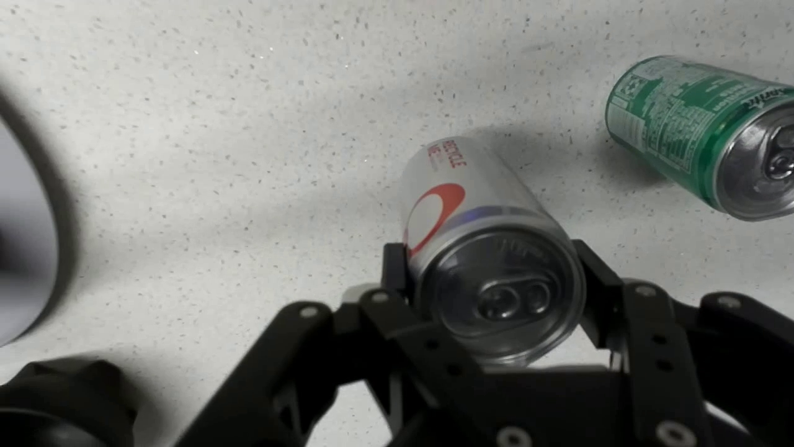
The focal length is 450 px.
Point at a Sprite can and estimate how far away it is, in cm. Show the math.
Location: (695, 133)
Edge pixels: (691, 192), (722, 69)
Size in the image = √((722 - 691)² + (192 - 69)²) = 127 px
Real size ≈ 6.0 cm
Distance = focal length · real size / size in the image = 450 · 6.0 / 127 = 21.3 cm
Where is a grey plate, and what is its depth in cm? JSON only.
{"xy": [25, 236], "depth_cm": 28.4}
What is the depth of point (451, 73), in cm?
26.1
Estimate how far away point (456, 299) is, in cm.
14.7
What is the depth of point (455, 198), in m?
0.160
